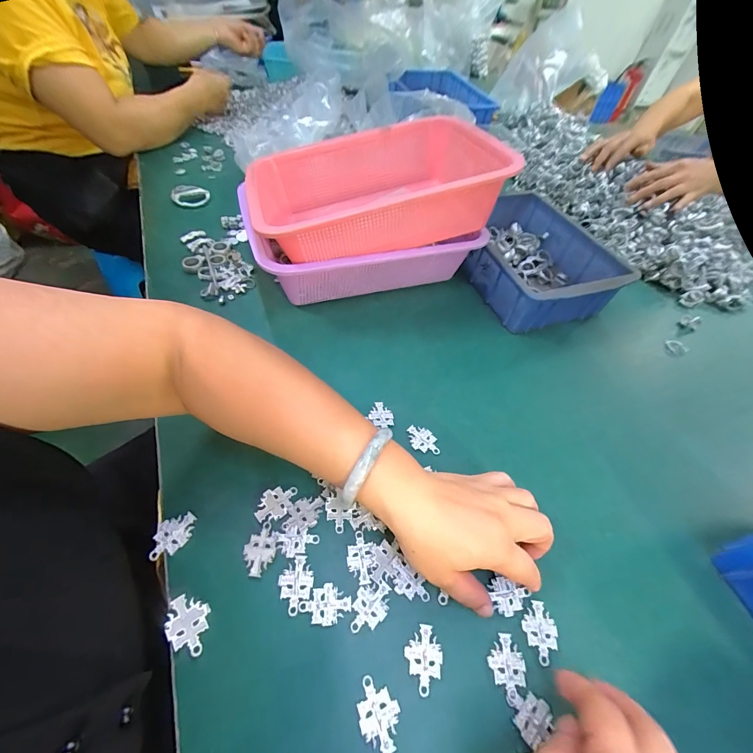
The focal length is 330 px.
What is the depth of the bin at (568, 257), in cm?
49.6
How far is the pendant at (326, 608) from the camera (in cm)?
24.5
